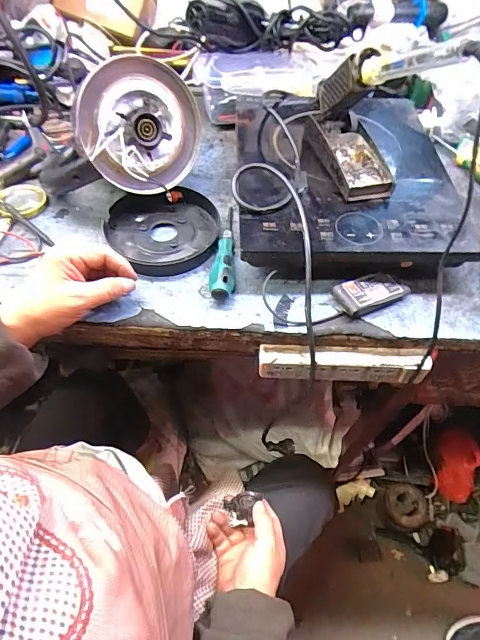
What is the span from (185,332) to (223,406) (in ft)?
1.853

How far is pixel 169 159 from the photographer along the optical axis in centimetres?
57.2

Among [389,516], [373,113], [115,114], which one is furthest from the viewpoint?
[389,516]

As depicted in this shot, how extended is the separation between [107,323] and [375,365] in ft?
1.092

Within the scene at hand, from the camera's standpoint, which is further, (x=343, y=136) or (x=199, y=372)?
(x=199, y=372)

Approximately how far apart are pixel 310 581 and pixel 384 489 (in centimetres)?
31.1

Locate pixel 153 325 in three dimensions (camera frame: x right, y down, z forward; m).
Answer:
(-0.105, 0.006, 0.514)

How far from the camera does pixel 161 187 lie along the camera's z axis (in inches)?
22.41

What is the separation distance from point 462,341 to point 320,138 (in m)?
0.336

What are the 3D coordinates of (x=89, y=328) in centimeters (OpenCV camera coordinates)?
(-18.3, 1.0, 51.8)

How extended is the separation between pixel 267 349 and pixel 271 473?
0.273m

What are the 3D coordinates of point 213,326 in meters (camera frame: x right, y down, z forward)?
(-0.032, 0.008, 0.510)

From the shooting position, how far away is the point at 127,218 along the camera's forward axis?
2.005ft

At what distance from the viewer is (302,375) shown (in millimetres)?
546

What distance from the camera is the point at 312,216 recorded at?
0.545 meters

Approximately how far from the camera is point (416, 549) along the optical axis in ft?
3.565

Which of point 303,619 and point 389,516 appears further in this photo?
point 389,516

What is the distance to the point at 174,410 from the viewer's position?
115.1 centimetres

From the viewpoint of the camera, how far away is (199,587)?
1.715ft

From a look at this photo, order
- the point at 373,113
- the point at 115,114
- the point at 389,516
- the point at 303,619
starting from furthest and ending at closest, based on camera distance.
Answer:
the point at 389,516
the point at 303,619
the point at 373,113
the point at 115,114

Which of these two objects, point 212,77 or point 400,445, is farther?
point 400,445

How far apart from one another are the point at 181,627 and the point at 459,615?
94.7 cm

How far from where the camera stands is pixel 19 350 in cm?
43.8
